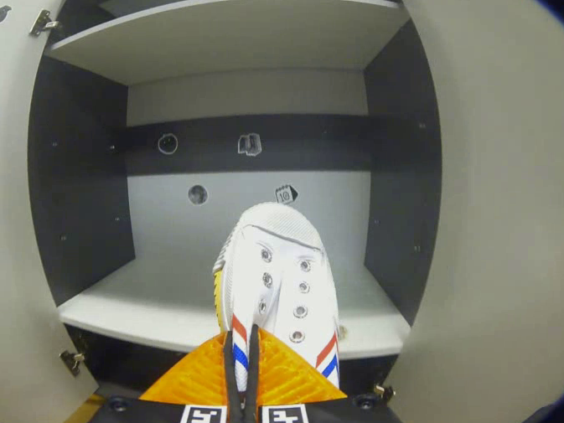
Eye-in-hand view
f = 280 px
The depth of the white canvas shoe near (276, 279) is 7 inches.
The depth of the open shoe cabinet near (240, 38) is 13 inches.
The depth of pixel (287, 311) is 6 inches.
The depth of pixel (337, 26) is 11 inches.
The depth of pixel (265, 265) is 6 inches.
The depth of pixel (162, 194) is 19 inches.
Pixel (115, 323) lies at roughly 10 inches from the camera.
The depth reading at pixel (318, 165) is 20 inches.
